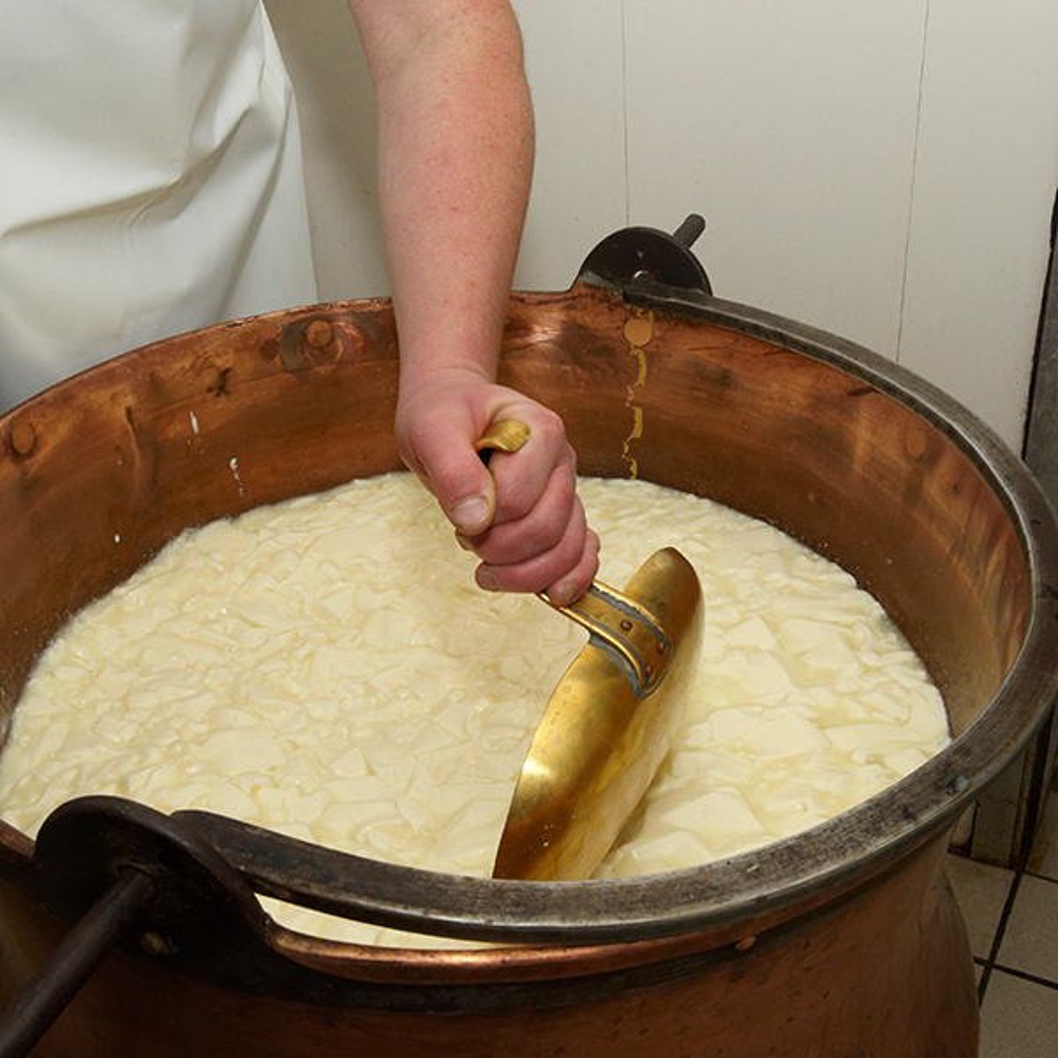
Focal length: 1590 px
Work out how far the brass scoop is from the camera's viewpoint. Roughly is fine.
About 101 cm.
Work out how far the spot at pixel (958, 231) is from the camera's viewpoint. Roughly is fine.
About 150 cm.
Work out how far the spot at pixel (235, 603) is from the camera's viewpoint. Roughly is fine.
About 130 cm.
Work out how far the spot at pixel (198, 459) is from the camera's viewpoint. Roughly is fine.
About 135 cm.
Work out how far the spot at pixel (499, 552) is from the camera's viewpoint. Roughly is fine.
About 103 cm.
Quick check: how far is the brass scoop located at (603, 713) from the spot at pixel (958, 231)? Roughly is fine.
About 73 cm.
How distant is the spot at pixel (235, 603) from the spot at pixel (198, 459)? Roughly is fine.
About 13 cm.
